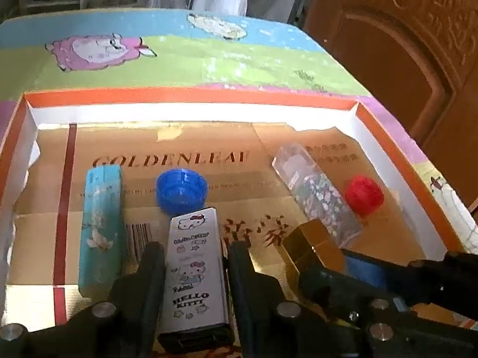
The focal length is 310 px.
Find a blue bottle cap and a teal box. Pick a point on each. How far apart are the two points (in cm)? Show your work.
Blue bottle cap: at (182, 190), depth ≈ 17.8 cm
Teal box: at (104, 242), depth ≈ 14.5 cm
Difference in the image plane ≈ 4.4 cm
Depth difference = 17.8 − 14.5 = 3.3 cm
Straight-line distance = √(difference in the image plane² + depth difference²) = √(4.4² + 3.3²) = 5.5 cm
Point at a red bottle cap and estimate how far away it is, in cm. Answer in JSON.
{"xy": [365, 194], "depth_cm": 20.2}
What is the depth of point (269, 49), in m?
0.41
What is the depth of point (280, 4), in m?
1.23
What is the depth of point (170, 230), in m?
0.14
